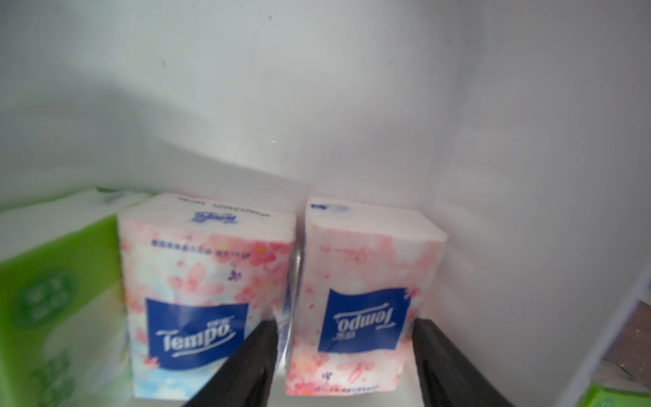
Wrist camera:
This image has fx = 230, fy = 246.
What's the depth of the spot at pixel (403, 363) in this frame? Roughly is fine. Depth: 4 inches.
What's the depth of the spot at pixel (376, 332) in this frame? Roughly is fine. Depth: 4 inches.
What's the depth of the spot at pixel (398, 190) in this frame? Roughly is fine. Depth: 4 inches.
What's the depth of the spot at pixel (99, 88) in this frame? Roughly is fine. Depth: 3 inches.
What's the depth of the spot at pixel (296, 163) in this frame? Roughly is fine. Depth: 4 inches.
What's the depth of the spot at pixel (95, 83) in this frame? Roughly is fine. Depth: 3 inches.
